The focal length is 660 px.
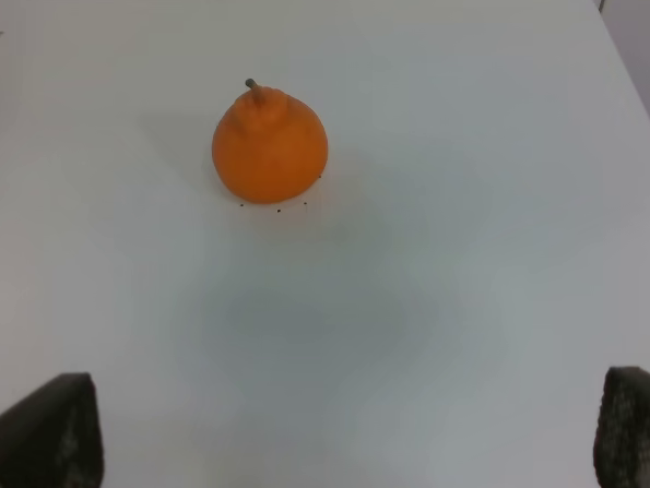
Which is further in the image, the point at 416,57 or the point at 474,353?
the point at 416,57

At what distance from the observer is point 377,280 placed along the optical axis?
0.454 metres

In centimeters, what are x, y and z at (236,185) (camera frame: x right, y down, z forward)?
(-6.3, -4.2, 47.4)

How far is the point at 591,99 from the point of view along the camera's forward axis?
22.63 inches

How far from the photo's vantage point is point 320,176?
520 millimetres

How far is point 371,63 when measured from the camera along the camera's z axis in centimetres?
61.5

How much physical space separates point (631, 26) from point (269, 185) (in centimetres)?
50.0

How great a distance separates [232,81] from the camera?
0.601 metres

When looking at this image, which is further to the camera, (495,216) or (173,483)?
(495,216)

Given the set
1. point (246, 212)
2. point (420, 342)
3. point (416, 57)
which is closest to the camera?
point (420, 342)

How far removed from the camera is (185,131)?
0.558m

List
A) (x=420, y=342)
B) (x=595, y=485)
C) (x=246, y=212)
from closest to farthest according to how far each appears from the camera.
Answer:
1. (x=595, y=485)
2. (x=420, y=342)
3. (x=246, y=212)

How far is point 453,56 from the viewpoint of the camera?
62.0cm

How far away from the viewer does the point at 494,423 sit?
38.7 cm

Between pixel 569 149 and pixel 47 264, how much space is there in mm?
405

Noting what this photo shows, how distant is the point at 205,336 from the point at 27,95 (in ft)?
1.019

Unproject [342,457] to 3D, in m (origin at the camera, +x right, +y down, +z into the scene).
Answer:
(0.010, 0.121, 0.375)

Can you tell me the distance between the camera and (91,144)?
54.8cm

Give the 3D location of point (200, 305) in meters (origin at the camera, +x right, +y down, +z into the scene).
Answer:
(-0.083, 0.041, 0.444)

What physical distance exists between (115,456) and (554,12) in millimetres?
568

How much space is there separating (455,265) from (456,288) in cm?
2.0

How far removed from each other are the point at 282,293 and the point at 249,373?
64 mm

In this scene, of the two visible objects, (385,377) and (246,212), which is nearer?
(385,377)
